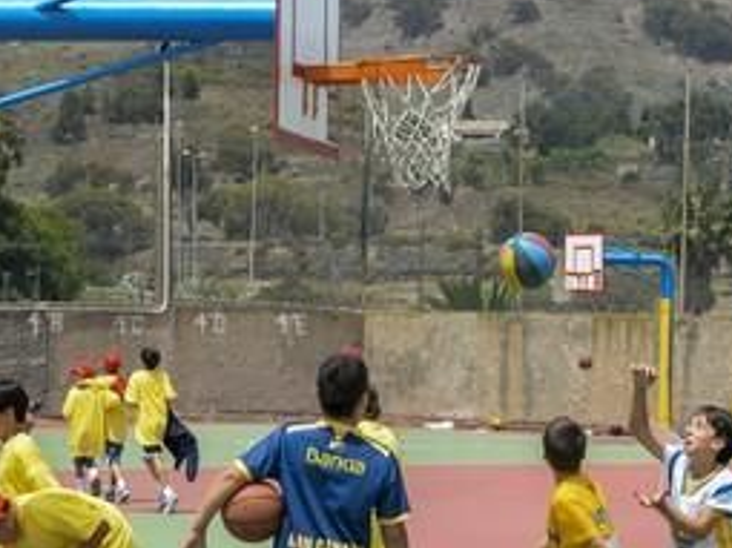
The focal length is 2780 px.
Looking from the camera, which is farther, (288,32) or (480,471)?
(480,471)

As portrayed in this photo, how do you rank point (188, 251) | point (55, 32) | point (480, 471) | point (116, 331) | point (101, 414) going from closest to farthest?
point (55, 32), point (101, 414), point (480, 471), point (116, 331), point (188, 251)

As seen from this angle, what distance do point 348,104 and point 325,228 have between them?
179 feet

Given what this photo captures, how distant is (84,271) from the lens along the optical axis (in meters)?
73.8

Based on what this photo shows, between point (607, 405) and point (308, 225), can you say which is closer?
point (607, 405)

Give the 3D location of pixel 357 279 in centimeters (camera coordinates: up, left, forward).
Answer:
(-13, 20, 6498)

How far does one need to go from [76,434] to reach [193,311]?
27407 mm

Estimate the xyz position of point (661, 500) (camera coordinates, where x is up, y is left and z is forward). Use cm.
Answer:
(-110, -144, 1347)

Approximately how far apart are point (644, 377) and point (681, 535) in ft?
2.61

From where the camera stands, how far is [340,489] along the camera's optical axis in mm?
12005

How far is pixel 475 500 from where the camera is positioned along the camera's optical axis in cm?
3475

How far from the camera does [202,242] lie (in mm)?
79241

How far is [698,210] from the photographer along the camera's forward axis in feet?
233

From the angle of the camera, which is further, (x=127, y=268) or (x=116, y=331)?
(x=127, y=268)

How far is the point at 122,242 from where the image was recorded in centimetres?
7346

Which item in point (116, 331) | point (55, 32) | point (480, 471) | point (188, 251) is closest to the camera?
point (55, 32)

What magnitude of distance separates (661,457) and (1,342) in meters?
43.5

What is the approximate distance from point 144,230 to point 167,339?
844 inches

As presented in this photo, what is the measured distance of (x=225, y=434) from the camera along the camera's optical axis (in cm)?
5187

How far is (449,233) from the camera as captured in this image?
255 feet

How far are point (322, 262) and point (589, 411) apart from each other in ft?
28.9

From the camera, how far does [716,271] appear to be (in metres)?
69.8

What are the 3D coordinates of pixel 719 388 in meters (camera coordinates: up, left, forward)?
(-2.33, -7.18, 56.44)
